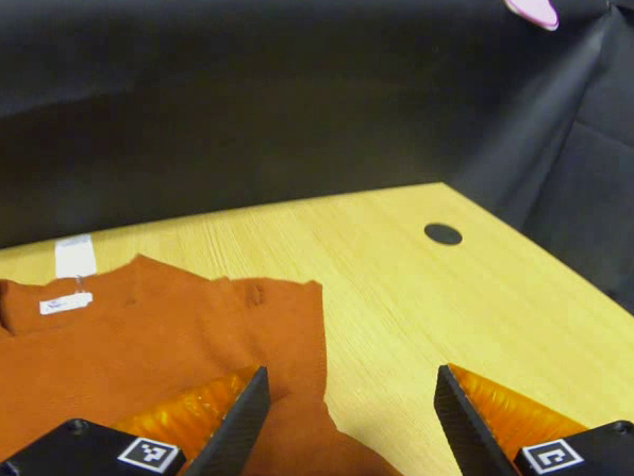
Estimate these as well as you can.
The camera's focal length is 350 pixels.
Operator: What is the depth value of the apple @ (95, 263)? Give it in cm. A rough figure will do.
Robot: Not in this picture
Operator: How far is the point at (263, 146) from me, looking through this camera? Give it in cm. A rough figure will do.
Robot: 39
